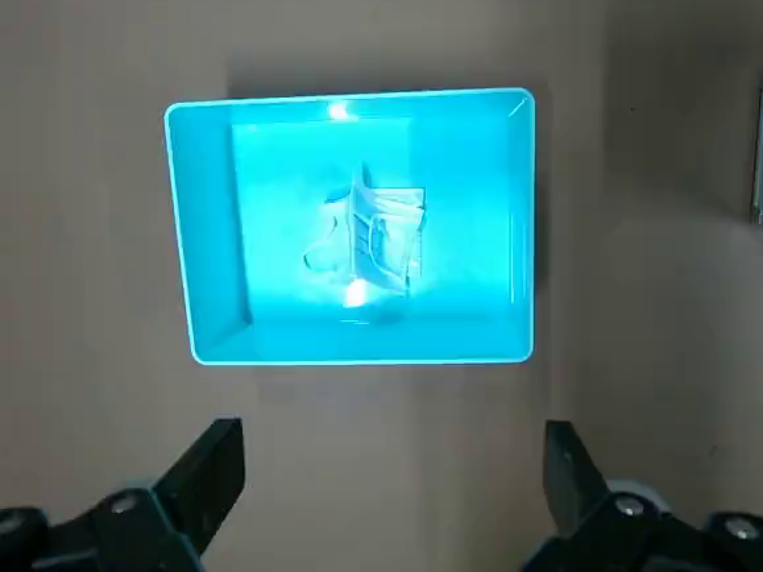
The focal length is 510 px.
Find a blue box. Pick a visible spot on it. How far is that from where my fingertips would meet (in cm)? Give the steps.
Where the fingertips would meet: pixel (396, 428), depth ≈ 15.6 cm
Blue box: pixel (299, 276), depth ≈ 56.6 cm
Forward = object depth - fingertip depth = 56.6 - 15.6 = 41.0 cm
Right of the fingertips ≈ -12.9 cm
Down from the fingertips ≈ -3.6 cm
Straight-line distance = sqrt(forward^2 + right^2 + down^2) = sqrt(41.0^2 + (-12.9)^2 + (-3.6)^2) = 43.1 cm
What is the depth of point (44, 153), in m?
0.554
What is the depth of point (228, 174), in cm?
54.2
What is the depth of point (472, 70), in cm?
51.8
